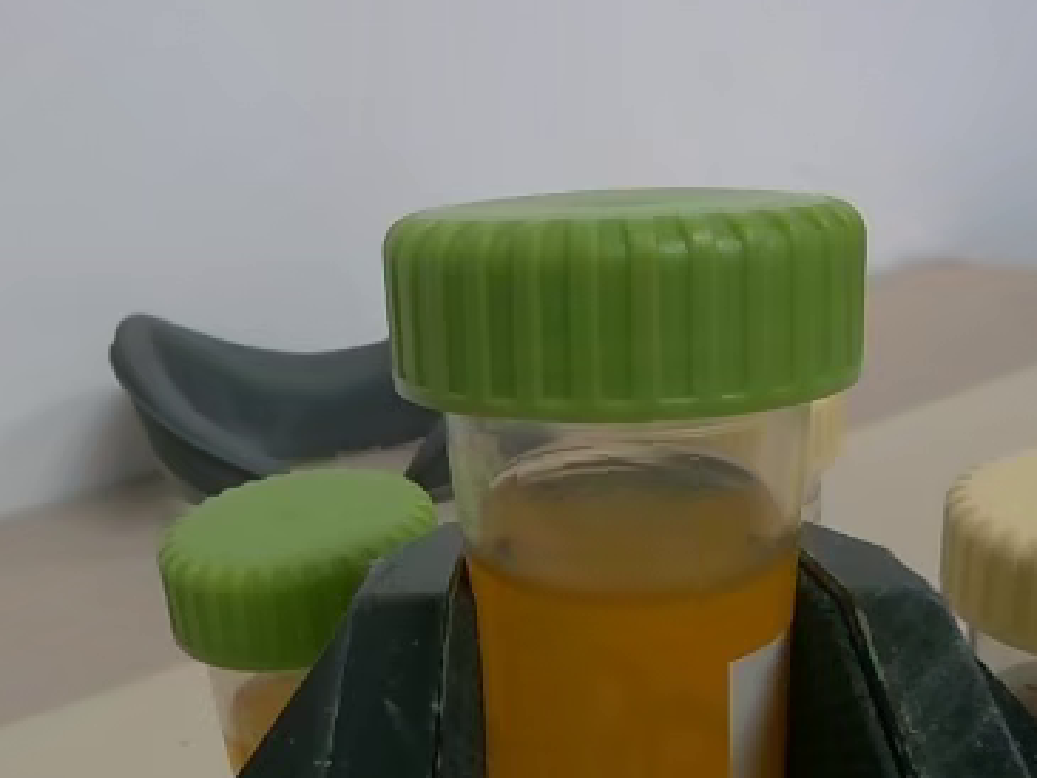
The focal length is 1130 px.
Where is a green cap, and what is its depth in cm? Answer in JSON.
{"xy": [603, 308], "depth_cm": 6.7}
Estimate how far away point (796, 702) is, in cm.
8.2
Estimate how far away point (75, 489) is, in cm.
50.6
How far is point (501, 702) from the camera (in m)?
0.082
